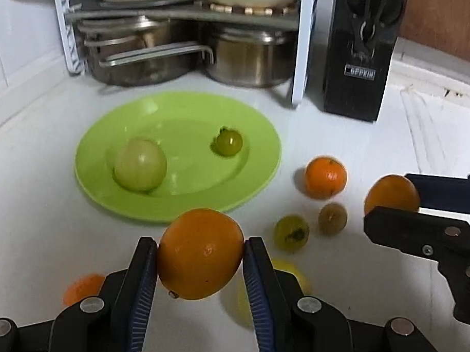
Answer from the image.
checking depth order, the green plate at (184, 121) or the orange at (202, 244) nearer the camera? orange
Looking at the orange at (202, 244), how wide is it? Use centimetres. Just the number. 3.0
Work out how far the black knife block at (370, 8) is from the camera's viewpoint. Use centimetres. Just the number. 29.4
